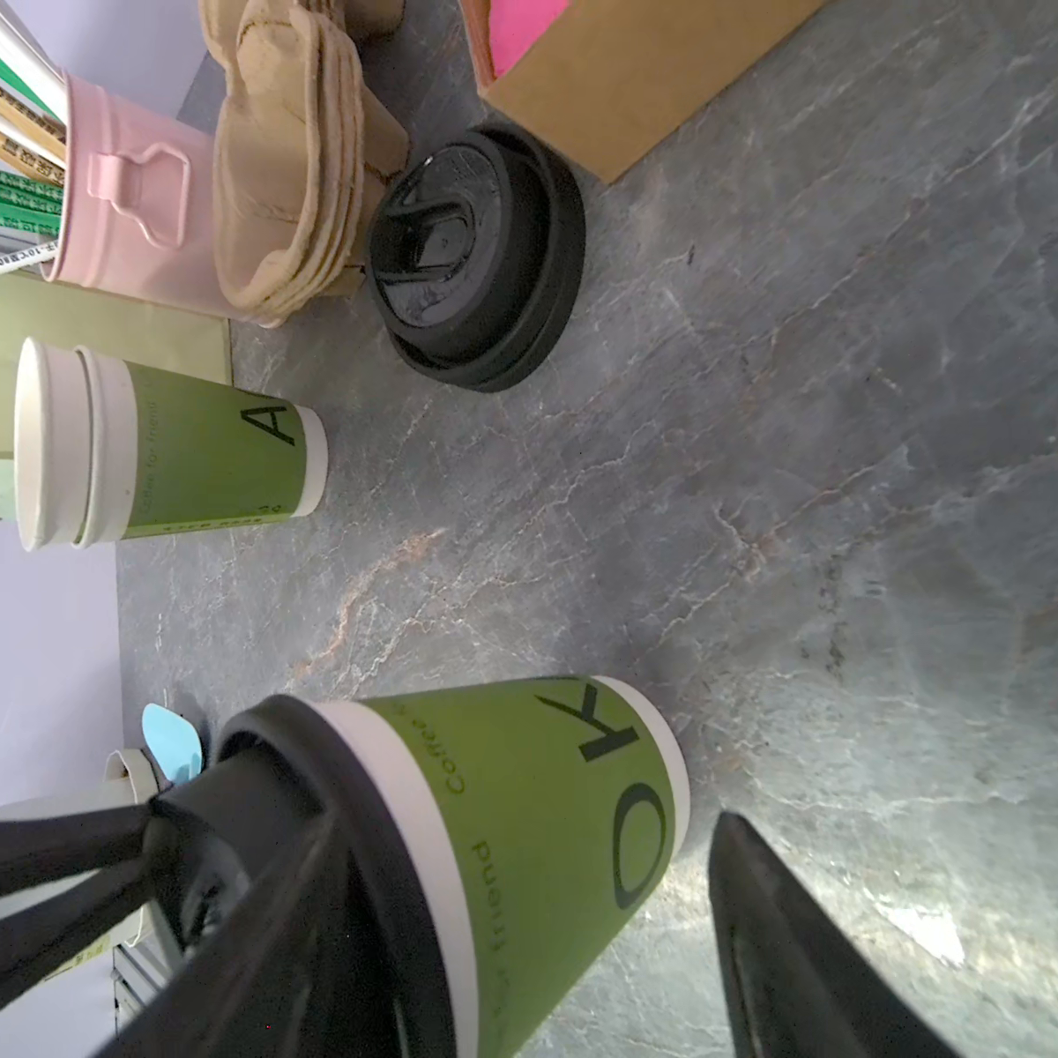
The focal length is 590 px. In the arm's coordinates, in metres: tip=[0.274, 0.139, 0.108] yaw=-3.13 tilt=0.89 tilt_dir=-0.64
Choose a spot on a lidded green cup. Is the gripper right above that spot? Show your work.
Lidded green cup: pixel (542, 825)
Going straight down, the gripper lands at: (767, 710)
Error right in the picture ≈ -0.019 m
Error up in the picture ≈ -0.011 m
Picture right, in the arm's axes = (cos(yaw), sin(yaw)) = (cos(-3.13), sin(-3.13)) = (-1.000, -0.012)
Picture up, in the arm's axes = (-sin(yaw), cos(yaw)) = (0.012, -1.000)
Move = error right · picture right + error up · picture up = -0.019 · (-1.000, -0.012) + (-0.011) · (0.012, -1.000) = (0.019, 0.011) m
Target = tip + move = (0.274, 0.139) + (0.019, 0.011) = (0.293, 0.150) m
Length of the move = √(0.019² + 0.011²) = 0.022 m
Lined up (within 0.02 m)? 0.022 ≥ 0.02, so no
